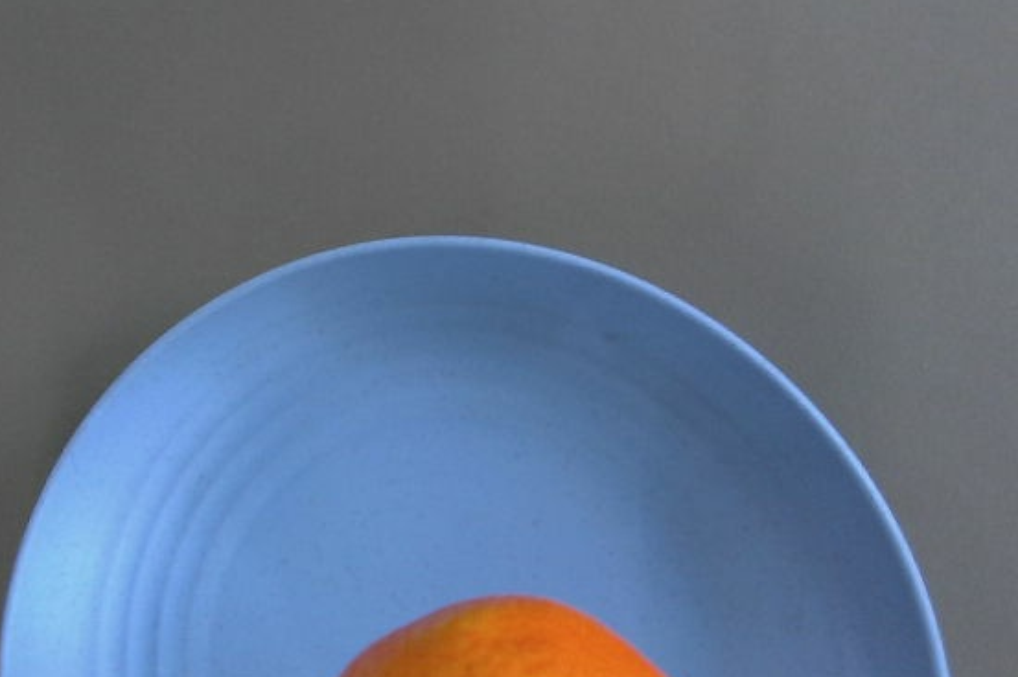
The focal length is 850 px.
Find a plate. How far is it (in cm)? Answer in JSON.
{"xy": [398, 427], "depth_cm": 23.1}
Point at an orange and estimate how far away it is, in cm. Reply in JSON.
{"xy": [505, 676], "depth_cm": 12.5}
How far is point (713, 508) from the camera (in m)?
0.214
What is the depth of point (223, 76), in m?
0.253
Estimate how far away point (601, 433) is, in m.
0.221
